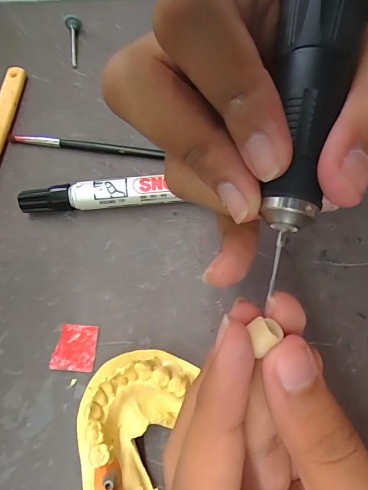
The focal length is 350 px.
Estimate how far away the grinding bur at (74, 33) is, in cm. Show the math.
Opposite edges: (67, 15), (76, 68)
Physical size ≈ 3.7 cm
Apparent size = √((76 − 67)² + (68 − 15)²) = 54 px
Depth = focal length × physical size / apparent size = 350 × 3.7 / 54 = 24.0 cm
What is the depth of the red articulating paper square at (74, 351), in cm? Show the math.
Opposite edges: (51, 357), (95, 356)
Physical size ≈ 2.1 cm
Apparent size = √((95 − 51)² + (357 − 356)²) = 44 px
Depth = focal length × physical size / apparent size = 350 × 2.1 / 44 = 16.7 cm
